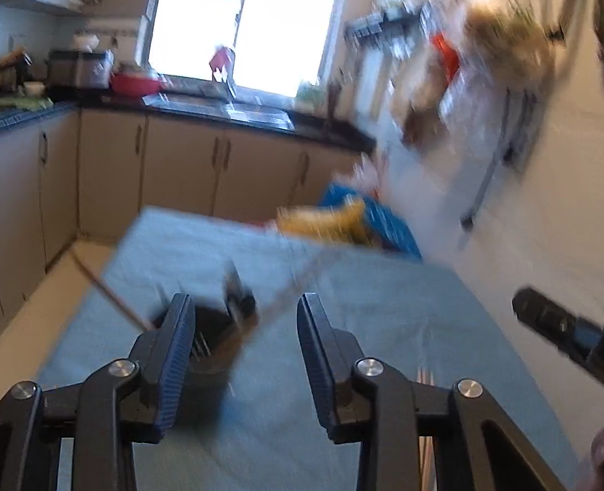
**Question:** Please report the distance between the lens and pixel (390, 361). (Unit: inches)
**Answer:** 17.4

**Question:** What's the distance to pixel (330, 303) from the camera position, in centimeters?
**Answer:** 52.5

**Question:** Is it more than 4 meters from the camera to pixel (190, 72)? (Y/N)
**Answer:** N.

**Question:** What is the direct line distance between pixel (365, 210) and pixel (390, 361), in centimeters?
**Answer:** 69.8

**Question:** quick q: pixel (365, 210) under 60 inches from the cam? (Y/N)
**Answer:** Y.

